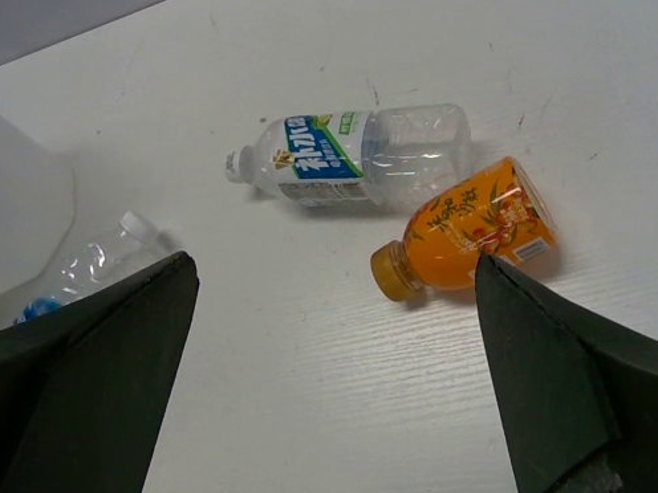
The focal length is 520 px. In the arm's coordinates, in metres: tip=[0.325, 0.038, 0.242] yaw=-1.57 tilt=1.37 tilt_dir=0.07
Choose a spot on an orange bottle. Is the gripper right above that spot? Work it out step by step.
Orange bottle: at (479, 237)
Where the gripper would land: (467, 381)
Gap right in the picture ≈ 0.025 m
Gap up in the picture ≈ 0.073 m
Picture right, in the arm's axes = (cos(yaw), sin(yaw)) = (cos(-1.57), sin(-1.57)) = (0.001, -1.000)
Picture up, in the arm's axes = (-sin(yaw), cos(yaw)) = (1.000, 0.001)
Move = gap right · picture right + gap up · picture up = 0.025 · (0.001, -1.000) + 0.073 · (1.000, 0.001) = (0.073, -0.025) m
Goal = tip + move = (0.325, 0.038) + (0.073, -0.025) = (0.398, 0.013) m
Distance to move = √(0.073² + (-0.025)²) = 0.077 m
Lined up (within 0.02 m)? 0.077 ≥ 0.02, so no
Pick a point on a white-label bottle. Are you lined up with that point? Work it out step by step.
White-label bottle: at (350, 161)
Where the gripper would land: (467, 381)
Gap right in the picture ≈ -0.057 m
Gap up in the picture ≈ 0.142 m
Picture right, in the arm's axes = (cos(yaw), sin(yaw)) = (cos(-1.57), sin(-1.57)) = (0.001, -1.000)
Picture up, in the arm's axes = (-sin(yaw), cos(yaw)) = (1.000, 0.001)
Move = gap right · picture right + gap up · picture up = -0.057 · (0.001, -1.000) + 0.142 · (1.000, 0.001) = (0.142, 0.057) m
Goal = tip + move = (0.325, 0.038) + (0.142, 0.057) = (0.467, 0.095) m
Distance to move = √(0.142² + 0.057²) = 0.153 m
Lined up (within 0.02 m)? 0.153 ≥ 0.02, so no
